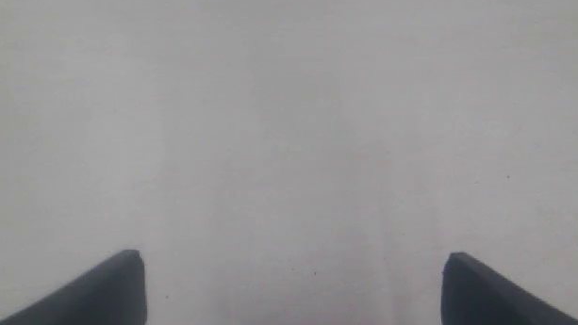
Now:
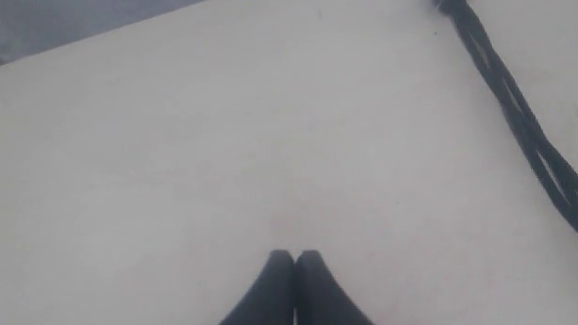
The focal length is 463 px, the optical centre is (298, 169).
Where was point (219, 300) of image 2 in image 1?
[250, 248]
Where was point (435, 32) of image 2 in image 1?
out of view
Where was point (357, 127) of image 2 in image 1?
[467, 52]
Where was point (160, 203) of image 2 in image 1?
[185, 97]
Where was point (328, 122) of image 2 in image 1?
[429, 35]
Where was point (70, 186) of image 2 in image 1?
[62, 39]
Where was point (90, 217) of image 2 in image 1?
[87, 91]
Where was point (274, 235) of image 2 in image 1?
[333, 179]
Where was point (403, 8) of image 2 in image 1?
out of view
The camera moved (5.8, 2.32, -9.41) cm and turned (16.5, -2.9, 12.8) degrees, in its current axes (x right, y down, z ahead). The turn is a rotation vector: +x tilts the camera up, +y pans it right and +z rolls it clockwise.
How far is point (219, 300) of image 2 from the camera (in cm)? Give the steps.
In image 1: (250, 248)
Lens distortion: small
With the camera's turn undone = (250, 248) rotated by (-16.5, 2.9, -12.8) degrees = (306, 402)
Parallax in y = 402 - 300 = 102 px
Pixels from centre = 402 - 169 = 233 px
Depth = (focal length × move down - pixels from centre × move ahead) / parallax = (463 × 2.32 - 233 × (-9.41)) / 102 = (1074.16 - (-2192.53)) / 102 = 3266.69 / 102 = 32.0 cm
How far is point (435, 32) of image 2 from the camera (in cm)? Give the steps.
In image 1: out of view, so can't triangulate
Depth by eye ≈ 42.9 cm
